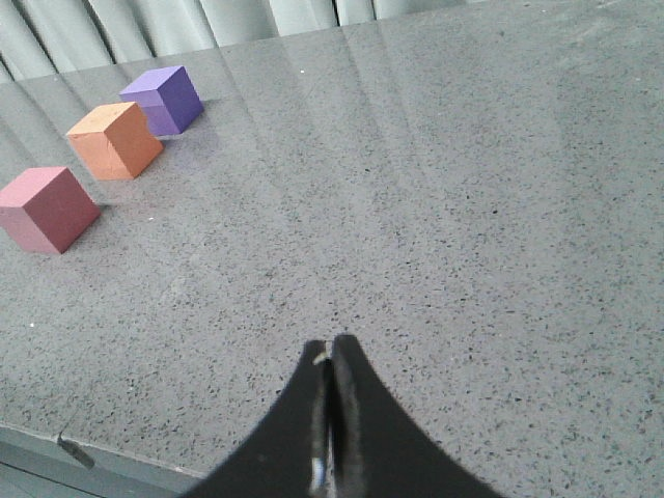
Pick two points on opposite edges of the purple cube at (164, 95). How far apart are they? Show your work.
Physical span ≈ 8.2 cm
Endpoints: (143, 72), (189, 123)
Span in the image = √((189 − 143)² + (123 − 72)²) = 69 px
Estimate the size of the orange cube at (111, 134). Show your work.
Physical span ≈ 8.7 cm
Endpoints: (93, 109), (140, 173)
Span in the image = √((140 − 93)² + (173 − 109)²) = 79 px
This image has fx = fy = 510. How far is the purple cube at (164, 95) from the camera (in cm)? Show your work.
Depth = focal length × physical span ÷ span in the image = 510 × 8.2 ÷ 69 = 60.6 cm
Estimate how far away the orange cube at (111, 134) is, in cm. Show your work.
Depth = focal length × physical span ÷ span in the image = 510 × 8.7 ÷ 79 = 56.2 cm
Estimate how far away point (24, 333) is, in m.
0.410
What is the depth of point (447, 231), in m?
0.359
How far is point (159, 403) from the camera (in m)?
0.318
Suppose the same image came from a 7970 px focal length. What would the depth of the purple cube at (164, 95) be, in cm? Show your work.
Depth = focal length × physical span ÷ span in the image = 7970 × 8.2 ÷ 69 = 947.2 cm
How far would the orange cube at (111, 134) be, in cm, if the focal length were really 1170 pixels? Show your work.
Depth = focal length × physical span ÷ span in the image = 1170 × 8.7 ÷ 79 = 128.8 cm
